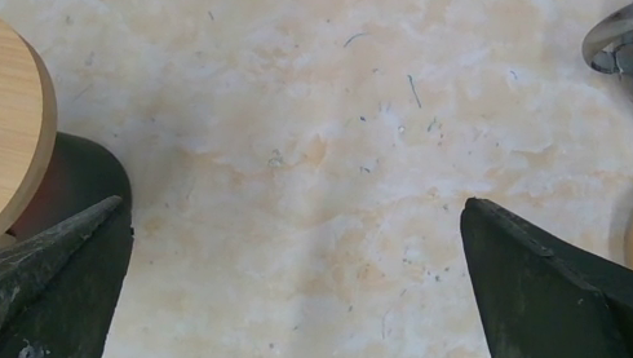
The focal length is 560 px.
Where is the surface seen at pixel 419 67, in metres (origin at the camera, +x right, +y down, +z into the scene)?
(0.069, -0.075, 0.370)

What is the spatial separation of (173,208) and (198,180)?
0.93 inches

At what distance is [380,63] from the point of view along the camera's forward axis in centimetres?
37.3

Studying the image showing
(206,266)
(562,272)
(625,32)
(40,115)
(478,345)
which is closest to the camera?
(562,272)

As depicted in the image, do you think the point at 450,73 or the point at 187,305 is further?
the point at 450,73

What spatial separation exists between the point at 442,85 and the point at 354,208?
101 millimetres

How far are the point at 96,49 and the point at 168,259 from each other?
16.1cm

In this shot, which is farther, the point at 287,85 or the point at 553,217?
the point at 287,85

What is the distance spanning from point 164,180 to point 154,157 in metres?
0.02

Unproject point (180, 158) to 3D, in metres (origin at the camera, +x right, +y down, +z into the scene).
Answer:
(-0.089, -0.014, 0.367)

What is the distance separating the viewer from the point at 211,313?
0.34 metres

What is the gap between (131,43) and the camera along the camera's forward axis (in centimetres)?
39.0

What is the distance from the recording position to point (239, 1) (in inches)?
15.43

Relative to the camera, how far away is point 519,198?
0.34 m

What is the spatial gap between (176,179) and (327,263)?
0.366 ft

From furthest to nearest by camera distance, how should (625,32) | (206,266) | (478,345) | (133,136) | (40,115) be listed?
(133,136), (206,266), (478,345), (625,32), (40,115)

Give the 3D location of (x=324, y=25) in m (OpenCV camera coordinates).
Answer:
(0.006, -0.107, 0.383)

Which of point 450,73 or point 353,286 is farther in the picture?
point 450,73

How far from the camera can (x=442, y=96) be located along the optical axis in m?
0.36

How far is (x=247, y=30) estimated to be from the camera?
0.39m

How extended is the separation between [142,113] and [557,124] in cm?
27.3

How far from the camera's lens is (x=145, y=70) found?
38.4cm

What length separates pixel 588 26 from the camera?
14.52 inches
